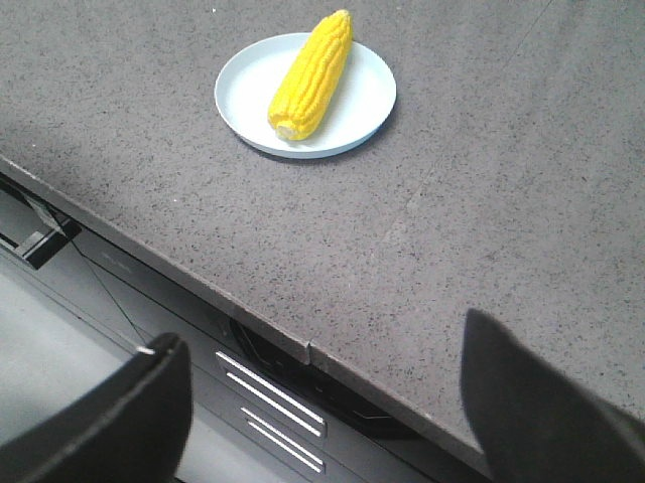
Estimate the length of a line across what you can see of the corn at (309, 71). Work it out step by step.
Actual span ≈ 4.6 cm
Edges: (294, 64), (336, 85)
Span in the image = √((336 − 294)² + (85 − 64)²) = 47 px
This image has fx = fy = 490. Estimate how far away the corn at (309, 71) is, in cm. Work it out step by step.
Depth = focal length × actual span / span in the image = 490 × 4.6 / 47 = 48.0 cm
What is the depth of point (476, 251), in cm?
41.3
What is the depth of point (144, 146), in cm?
48.5
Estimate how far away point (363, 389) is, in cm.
35.9
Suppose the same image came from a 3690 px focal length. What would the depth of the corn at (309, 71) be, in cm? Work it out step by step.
Depth = focal length × actual span / span in the image = 3690 × 4.6 / 47 = 361.1 cm
